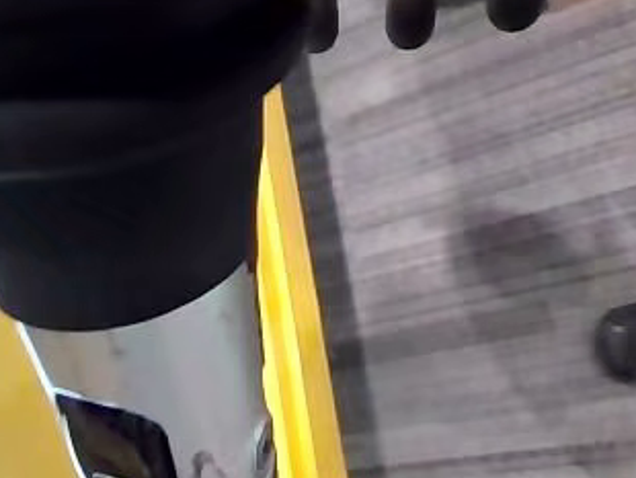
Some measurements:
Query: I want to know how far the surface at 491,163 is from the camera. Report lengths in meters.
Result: Around 0.623m.
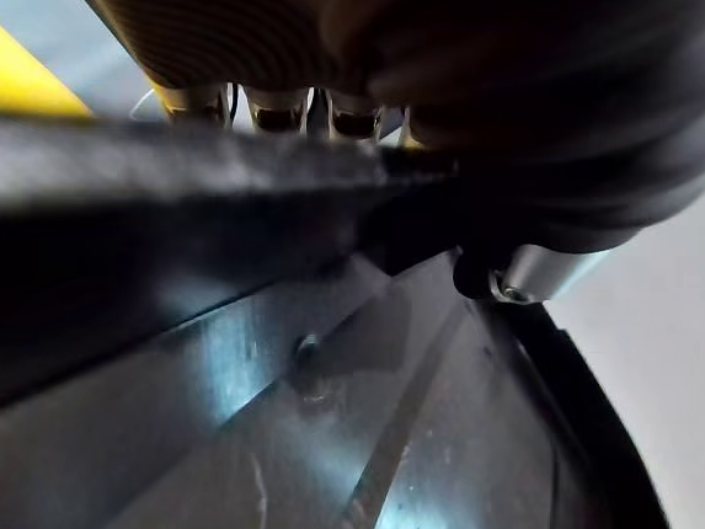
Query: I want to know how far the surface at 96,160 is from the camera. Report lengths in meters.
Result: Around 0.061m.
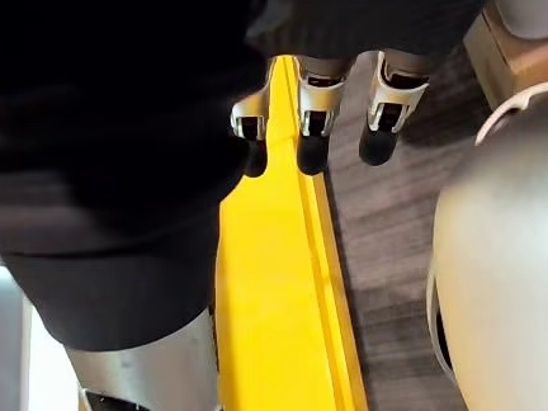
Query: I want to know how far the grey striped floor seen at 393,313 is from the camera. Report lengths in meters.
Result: Around 0.597m.
